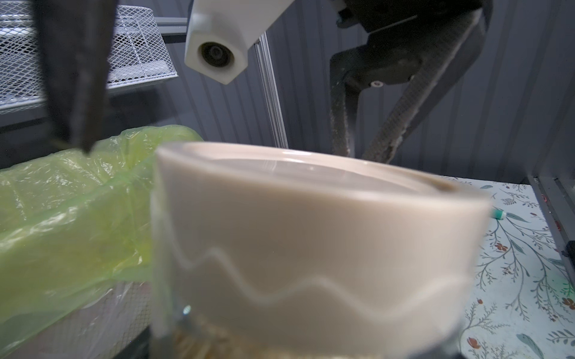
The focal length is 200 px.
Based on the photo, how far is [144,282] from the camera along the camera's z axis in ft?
0.511

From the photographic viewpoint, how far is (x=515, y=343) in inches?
9.76

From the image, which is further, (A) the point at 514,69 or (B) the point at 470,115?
(B) the point at 470,115

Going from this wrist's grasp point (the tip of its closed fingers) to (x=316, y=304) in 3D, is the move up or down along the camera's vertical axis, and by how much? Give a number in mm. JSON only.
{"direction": "up", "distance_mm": 22}

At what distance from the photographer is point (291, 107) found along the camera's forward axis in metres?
0.762

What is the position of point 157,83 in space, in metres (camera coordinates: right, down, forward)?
(-0.265, -0.184, 0.410)

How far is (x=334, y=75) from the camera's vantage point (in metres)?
0.107

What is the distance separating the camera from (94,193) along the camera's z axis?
0.130 m

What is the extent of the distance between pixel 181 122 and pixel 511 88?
775 mm

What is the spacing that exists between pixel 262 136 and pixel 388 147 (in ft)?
2.442

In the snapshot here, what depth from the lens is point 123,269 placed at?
0.145 m

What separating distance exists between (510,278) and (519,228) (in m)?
0.125

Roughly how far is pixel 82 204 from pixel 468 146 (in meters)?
0.710

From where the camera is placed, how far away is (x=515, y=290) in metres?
0.295

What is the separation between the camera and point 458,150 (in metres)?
0.528

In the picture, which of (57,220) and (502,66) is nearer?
(57,220)

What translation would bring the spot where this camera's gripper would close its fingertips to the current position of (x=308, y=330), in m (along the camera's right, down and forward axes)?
(0.005, -0.017, -0.048)

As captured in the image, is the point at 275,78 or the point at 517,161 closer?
the point at 517,161

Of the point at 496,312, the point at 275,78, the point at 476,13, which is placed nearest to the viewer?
the point at 476,13

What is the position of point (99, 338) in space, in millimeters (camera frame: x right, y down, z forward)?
(-138, 110, 148)

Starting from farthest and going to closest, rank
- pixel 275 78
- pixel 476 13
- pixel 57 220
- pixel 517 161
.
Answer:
pixel 275 78, pixel 517 161, pixel 57 220, pixel 476 13

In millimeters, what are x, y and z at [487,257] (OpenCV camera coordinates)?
(341, 125, 343)

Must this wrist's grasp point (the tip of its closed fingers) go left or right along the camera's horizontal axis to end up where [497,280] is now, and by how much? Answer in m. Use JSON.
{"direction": "right", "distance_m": 0.325}

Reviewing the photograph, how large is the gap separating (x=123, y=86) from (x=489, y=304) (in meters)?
0.654

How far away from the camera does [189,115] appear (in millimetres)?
561

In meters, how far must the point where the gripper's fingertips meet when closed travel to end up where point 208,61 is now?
0.133

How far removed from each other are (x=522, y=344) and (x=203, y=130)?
0.719 m
